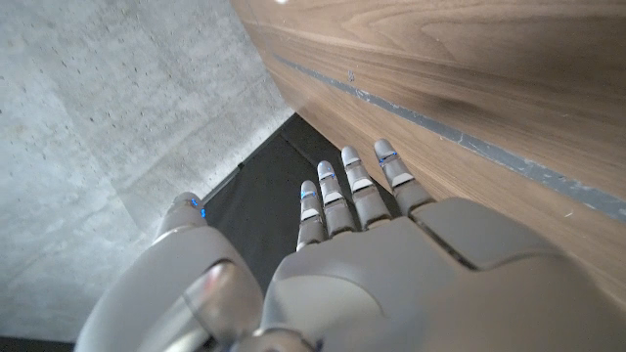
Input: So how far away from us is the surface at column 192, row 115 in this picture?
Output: 84.2 centimeters
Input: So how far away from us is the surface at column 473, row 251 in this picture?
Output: 5.6 centimeters
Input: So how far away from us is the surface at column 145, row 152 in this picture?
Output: 83.0 centimeters
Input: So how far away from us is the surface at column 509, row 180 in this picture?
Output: 21.0 centimeters
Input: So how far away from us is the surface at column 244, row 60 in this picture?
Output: 82.8 centimeters
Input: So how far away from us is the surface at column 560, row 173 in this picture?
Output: 16.5 centimeters
